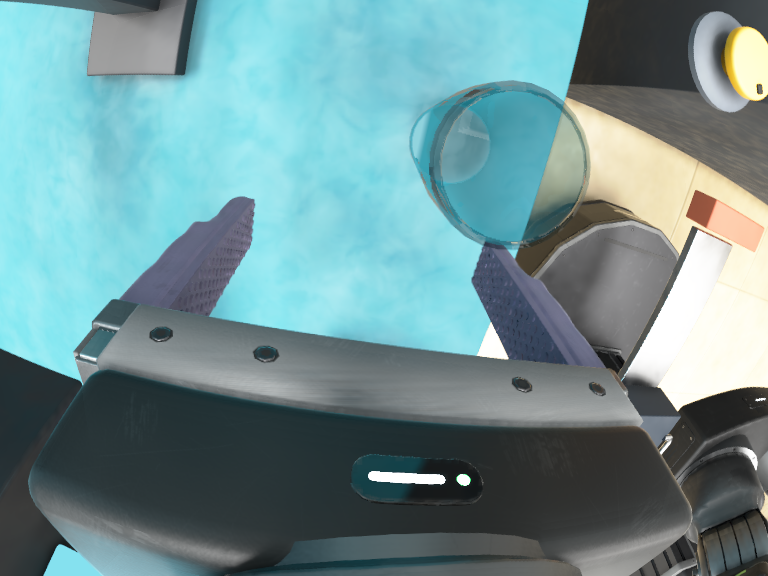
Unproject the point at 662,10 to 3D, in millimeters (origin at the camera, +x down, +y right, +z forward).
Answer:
(-448, 450, 406)

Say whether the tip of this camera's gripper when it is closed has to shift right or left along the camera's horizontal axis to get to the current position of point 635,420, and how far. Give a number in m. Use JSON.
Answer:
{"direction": "right", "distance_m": 0.062}

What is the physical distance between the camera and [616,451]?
60 millimetres

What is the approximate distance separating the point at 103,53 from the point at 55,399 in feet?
1.002

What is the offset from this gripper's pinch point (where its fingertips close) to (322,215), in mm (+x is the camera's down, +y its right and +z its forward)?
(-40, -46, 147)

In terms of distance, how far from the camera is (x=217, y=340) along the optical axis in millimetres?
67

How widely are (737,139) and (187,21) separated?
2.704ft

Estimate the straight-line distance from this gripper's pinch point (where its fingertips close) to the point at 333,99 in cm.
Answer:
16.6

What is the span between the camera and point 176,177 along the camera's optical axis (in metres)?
0.311

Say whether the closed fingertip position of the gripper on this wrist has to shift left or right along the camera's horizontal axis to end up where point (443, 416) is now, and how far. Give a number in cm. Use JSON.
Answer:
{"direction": "right", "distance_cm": 1.7}

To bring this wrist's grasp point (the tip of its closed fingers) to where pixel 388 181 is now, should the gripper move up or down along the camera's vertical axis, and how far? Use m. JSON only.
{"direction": "up", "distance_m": 0.066}

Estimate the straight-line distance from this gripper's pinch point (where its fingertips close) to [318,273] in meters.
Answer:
0.181

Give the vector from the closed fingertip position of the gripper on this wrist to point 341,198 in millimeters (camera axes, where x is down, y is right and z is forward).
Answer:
(-53, -29, 140)

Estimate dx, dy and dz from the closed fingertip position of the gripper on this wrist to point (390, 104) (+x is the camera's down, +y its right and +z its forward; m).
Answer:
(-0.123, 0.013, 0.104)

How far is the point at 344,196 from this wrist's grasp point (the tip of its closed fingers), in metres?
0.152

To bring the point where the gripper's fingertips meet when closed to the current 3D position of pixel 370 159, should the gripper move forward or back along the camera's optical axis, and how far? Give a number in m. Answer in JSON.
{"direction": "forward", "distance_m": 0.125}

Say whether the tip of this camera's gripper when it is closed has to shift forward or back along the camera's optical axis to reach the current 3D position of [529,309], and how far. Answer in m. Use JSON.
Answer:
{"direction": "back", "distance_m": 0.050}

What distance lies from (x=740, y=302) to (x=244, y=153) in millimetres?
2035

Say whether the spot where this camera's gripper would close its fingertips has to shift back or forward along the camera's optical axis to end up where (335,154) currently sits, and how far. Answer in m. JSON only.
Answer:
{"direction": "forward", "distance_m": 0.123}

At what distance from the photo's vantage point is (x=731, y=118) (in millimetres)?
376
